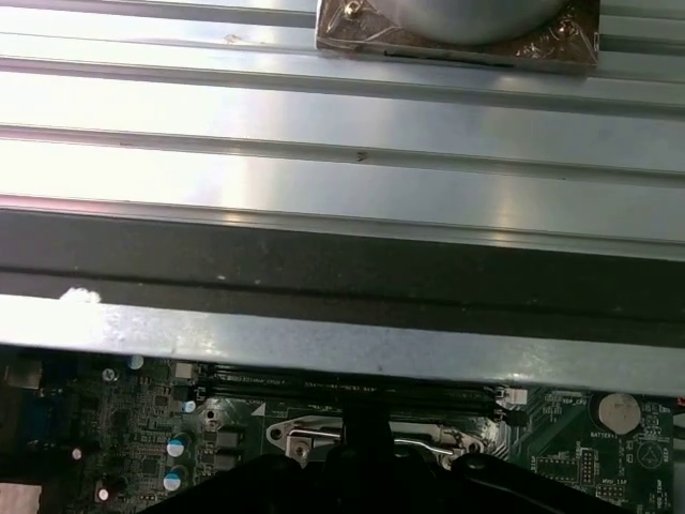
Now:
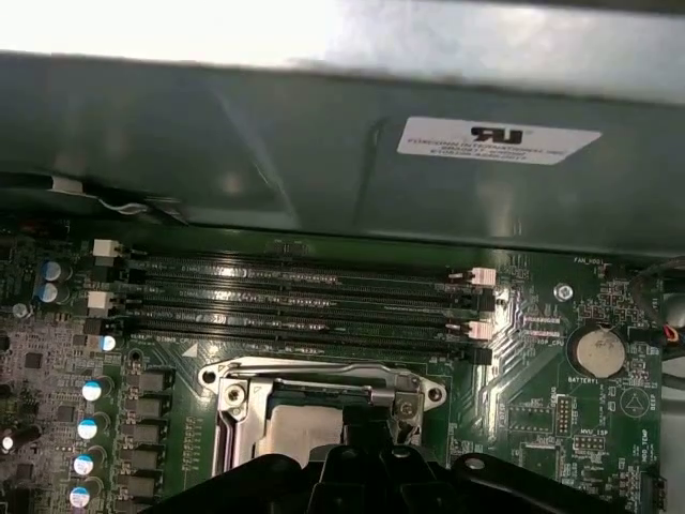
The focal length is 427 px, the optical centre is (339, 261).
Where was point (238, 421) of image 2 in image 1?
hidden
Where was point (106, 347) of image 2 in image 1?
[187, 410]
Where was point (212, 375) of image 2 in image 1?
[278, 432]
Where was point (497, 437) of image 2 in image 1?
hidden
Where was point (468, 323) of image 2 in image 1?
[505, 390]
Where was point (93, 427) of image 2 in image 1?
[177, 480]
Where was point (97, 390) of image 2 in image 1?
[180, 447]
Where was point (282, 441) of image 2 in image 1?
hidden
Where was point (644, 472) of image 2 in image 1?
out of view
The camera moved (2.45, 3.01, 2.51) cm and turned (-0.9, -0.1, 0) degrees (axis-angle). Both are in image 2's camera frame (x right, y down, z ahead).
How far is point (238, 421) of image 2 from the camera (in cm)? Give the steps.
Match in image 1: hidden, so can't triangulate
Estimated depth ≈ 17.1 cm
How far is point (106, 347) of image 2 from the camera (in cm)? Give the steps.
Match in image 1: (187, 410)
Lens distortion: small
With the camera's turn undone = (187, 410) rotated by (0.9, 0.1, 0) degrees = (189, 402)
Disparity in x = 189 − 106 = 83 px
Pixels from centre = 189 − 339 = -150 px
Depth = (focal length × move right − pixels from centre × move ahead) ÷ disparity = (427 × 2.45 − (-150) × 2.51) ÷ 83 = (1046.15 − (-376.5)) ÷ 83 = 1422.65 ÷ 83 = 17.1 cm
